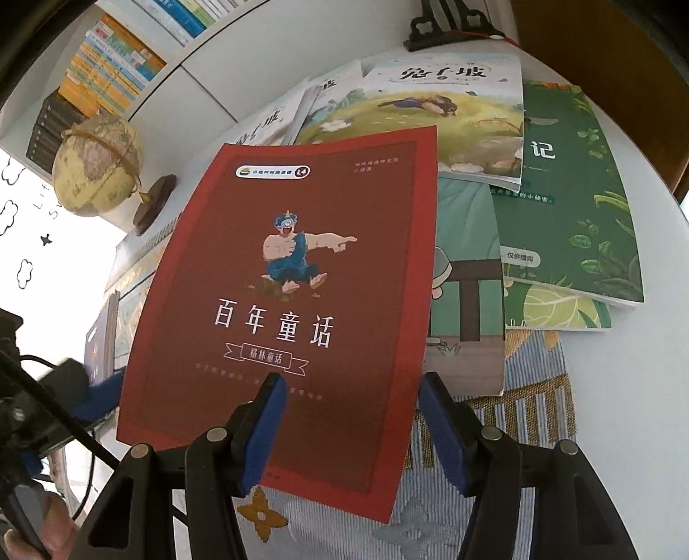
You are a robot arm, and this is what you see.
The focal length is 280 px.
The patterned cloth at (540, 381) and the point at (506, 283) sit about 50 mm from each other.
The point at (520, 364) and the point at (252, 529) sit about 193 mm from each other.
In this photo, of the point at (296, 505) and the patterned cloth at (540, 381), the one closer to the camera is the patterned cloth at (540, 381).
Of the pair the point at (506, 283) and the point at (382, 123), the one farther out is the point at (382, 123).
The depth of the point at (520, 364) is 107 mm.
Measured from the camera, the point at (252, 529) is 122 mm away.
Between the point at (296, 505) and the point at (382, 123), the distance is 259 mm.
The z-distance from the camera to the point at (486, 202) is 130 mm.
